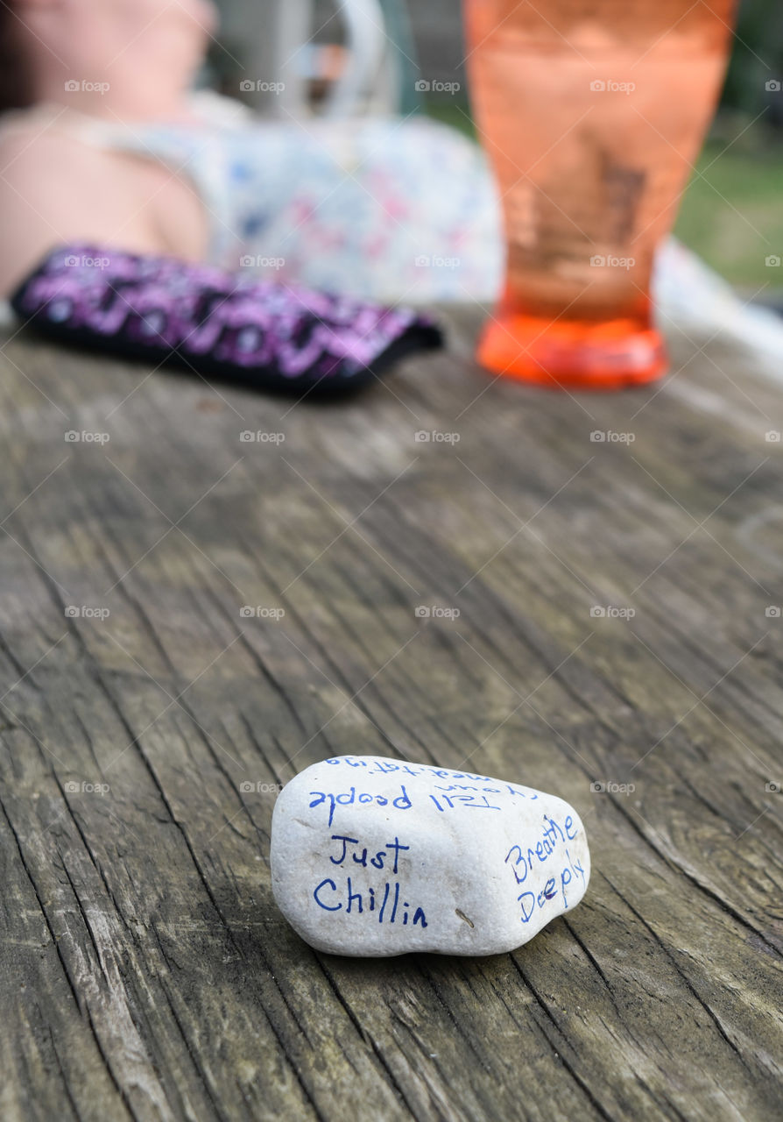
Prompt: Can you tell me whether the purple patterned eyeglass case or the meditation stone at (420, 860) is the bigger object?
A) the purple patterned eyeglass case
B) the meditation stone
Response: A

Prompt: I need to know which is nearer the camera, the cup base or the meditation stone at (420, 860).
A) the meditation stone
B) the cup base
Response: A

